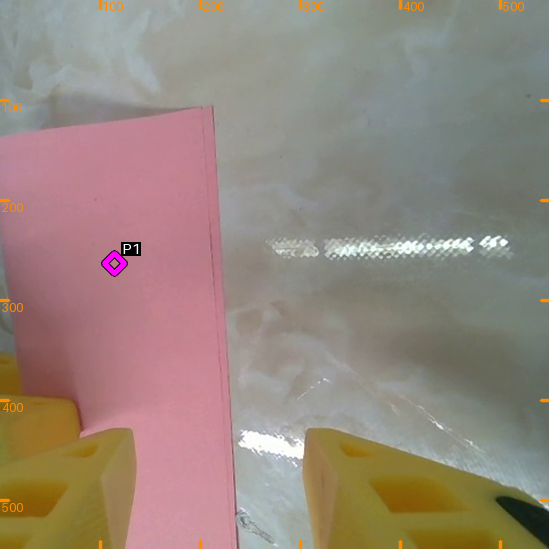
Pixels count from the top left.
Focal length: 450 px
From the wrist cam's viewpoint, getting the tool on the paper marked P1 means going up.
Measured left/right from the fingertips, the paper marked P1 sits 3.5 cm to the left.
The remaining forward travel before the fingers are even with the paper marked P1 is 7.1 cm.
